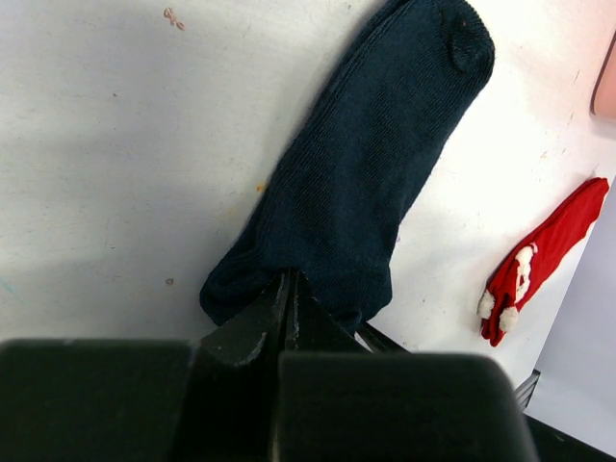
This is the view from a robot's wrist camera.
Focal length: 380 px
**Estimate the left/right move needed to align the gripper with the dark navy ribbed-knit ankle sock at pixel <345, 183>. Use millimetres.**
right 20 mm

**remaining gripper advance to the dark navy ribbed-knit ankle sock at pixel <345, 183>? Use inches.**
1.0 in

